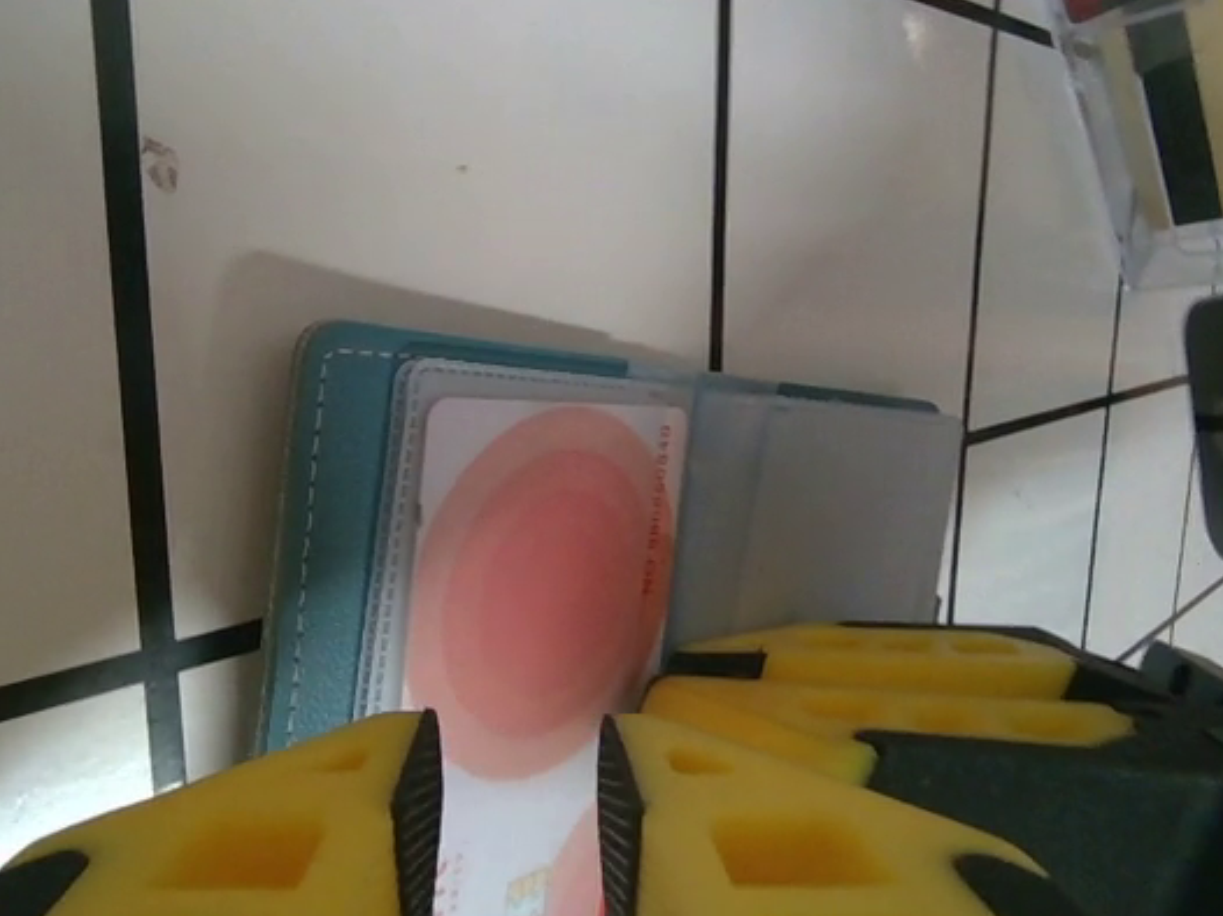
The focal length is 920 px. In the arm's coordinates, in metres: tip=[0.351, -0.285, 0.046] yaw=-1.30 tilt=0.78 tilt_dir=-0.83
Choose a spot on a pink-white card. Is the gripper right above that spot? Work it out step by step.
Pink-white card: pixel (540, 589)
Spot straight below the gripper: (379, 676)
Gap right in the picture ≈ 0.028 m
Gap up in the picture ≈ 0.006 m
Picture right, in the arm's axes = (cos(yaw), sin(yaw)) = (cos(-1.30), sin(-1.30)) = (0.267, -0.964)
Picture up, in the arm's axes = (-sin(yaw), cos(yaw)) = (0.964, 0.267)
Move = gap right · picture right + gap up · picture up = 0.028 · (0.267, -0.964) + 0.006 · (0.964, 0.267) = (0.013, -0.025) m
Goal = tip + move = (0.351, -0.285) + (0.013, -0.025) = (0.364, -0.310) m
Length of the move = √(0.013² + (-0.025)²) = 0.028 m
Lined up (within 0.02 m)? 0.028 ≥ 0.02, so no
